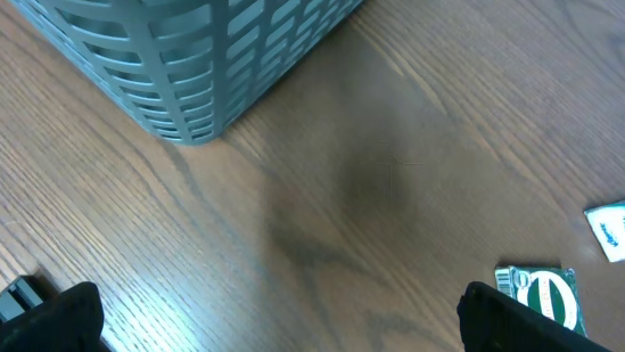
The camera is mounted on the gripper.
Q: does the mint packet @ <613, 219> fall within 0.62 m of gripper tips
A. No B. Yes
A: B
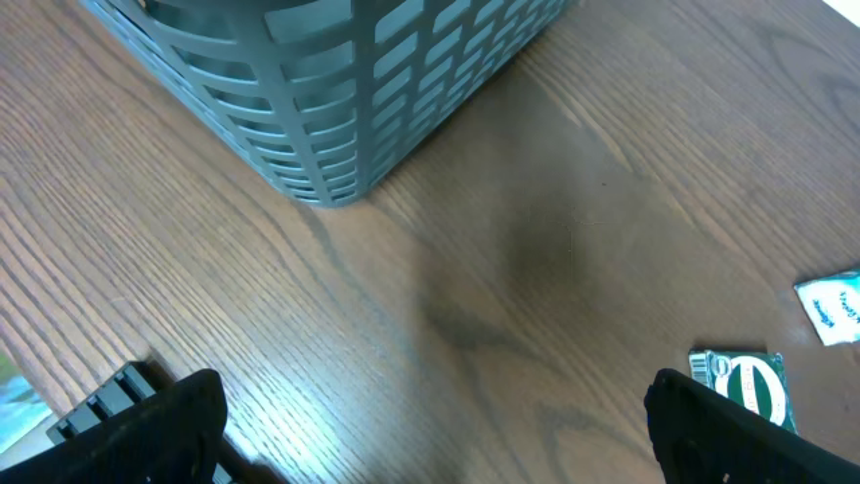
Q: does the mint packet @ <828, 295> fall within 0.74 m of gripper tips
A. No B. Yes
A: B
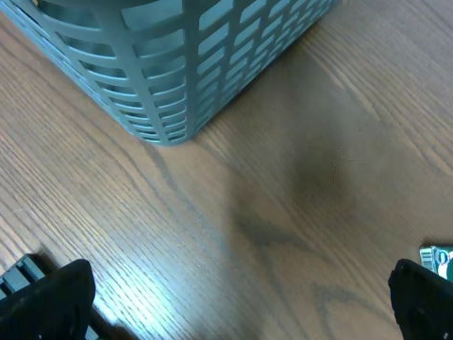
Q: does the barcode fall within 0.4 m of gripper tips
A. No B. Yes
A: B
